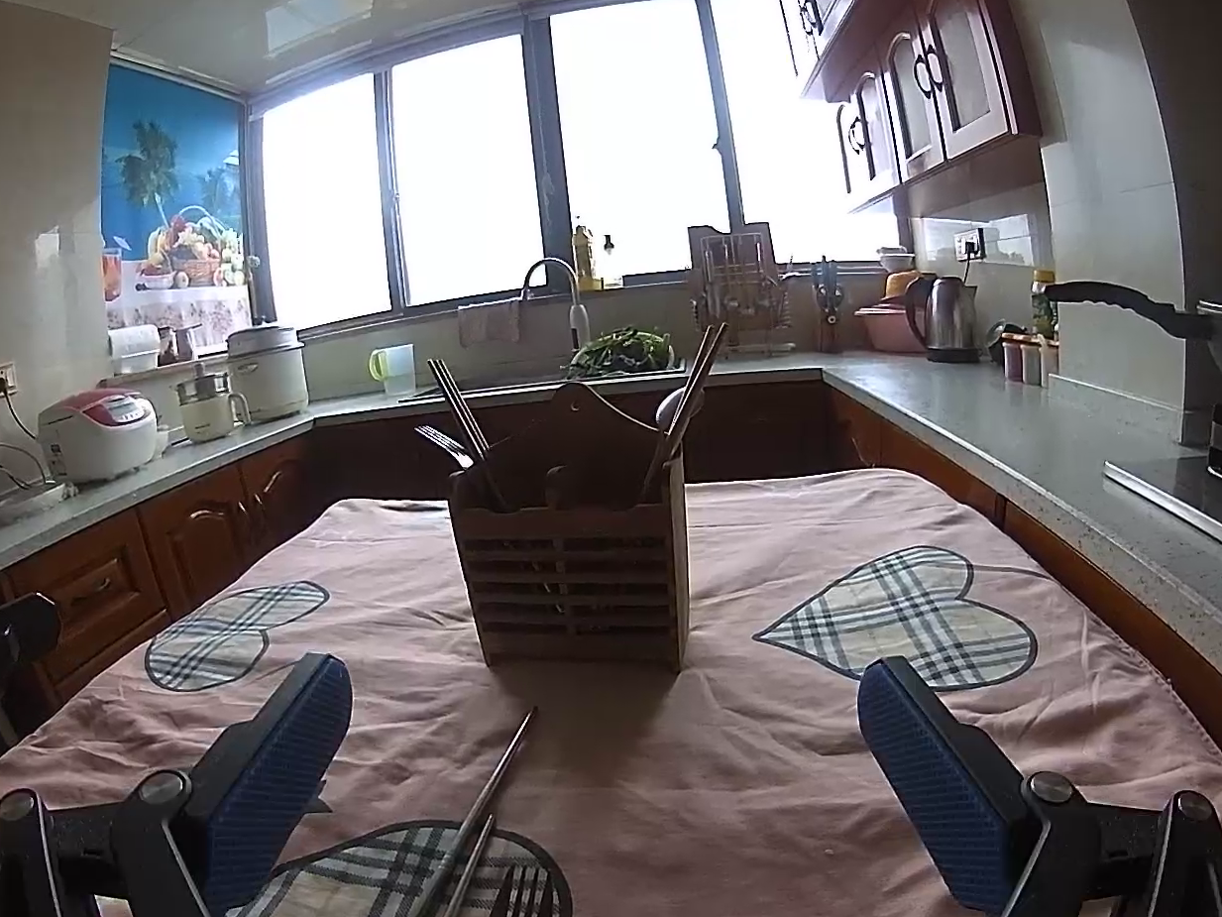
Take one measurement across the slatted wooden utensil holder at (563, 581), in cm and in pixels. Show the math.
True size: about 19.2 cm
Edge pixels: (569, 384), (569, 658)
Apparent size = 658 - 384 = 274 px
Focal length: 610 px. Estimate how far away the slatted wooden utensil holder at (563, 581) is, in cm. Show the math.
Distance from the camera = focal length * true size / apparent size = 610 * 19.2 / 274 = 42.7 cm
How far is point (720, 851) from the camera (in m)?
0.234
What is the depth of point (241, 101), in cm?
204.0
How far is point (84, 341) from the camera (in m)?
1.305
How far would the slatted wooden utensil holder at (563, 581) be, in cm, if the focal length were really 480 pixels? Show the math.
Distance from the camera = focal length * true size / apparent size = 480 * 19.2 / 274 = 33.6 cm
